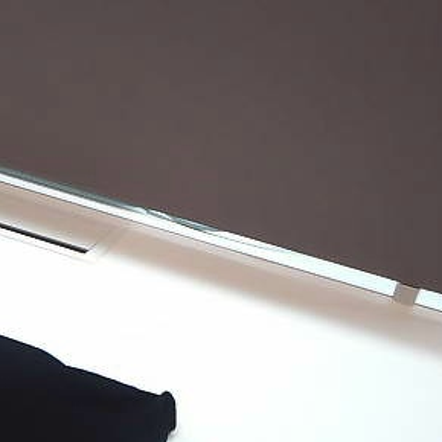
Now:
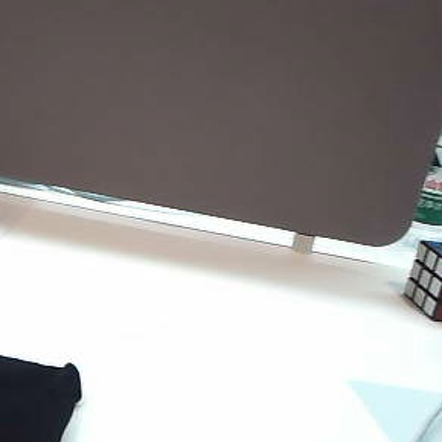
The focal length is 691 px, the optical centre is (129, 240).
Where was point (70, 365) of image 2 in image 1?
[168, 393]
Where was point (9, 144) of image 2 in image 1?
[116, 166]
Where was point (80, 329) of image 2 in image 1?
[175, 358]
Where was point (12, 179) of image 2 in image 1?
[113, 199]
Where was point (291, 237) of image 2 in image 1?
[393, 286]
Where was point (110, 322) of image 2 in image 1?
[205, 354]
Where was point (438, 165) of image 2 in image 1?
out of view
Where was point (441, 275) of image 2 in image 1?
out of view
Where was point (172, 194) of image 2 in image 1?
[273, 230]
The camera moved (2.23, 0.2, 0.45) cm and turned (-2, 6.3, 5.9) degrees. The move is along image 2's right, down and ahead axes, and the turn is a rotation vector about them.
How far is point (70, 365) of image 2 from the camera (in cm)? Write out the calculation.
Match in image 1: (168, 393)
Lens distortion: small
Without the rotation = (168, 393) rotated by (2, -6.3, -5.9) degrees = (106, 367)
Parallax in x = 106 - 70 = 36 px
Pixels from centre = 106 - 129 = -23 px
Depth = (focal length * move right - pixels from centre * move ahead) / parallax = (691 * 2.23 - (-23) * 0.45) / 36 = (1540.93 - (-10.35)) / 36 = 1551.28 / 36 = 43.1 cm
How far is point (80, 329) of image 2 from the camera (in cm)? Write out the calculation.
Match in image 1: (175, 358)
Lens distortion: small
Without the rotation = (175, 358) rotated by (2, -6.3, -5.9) degrees = (110, 332)
Parallax in x = 110 - 80 = 30 px
Pixels from centre = 110 - 129 = -19 px
Depth = (focal length * move right - pixels from centre * move ahead) / parallax = (691 * 2.23 - (-19) * 0.45) / 30 = (1540.93 - (-8.55)) / 30 = 1549.48 / 30 = 51.6 cm
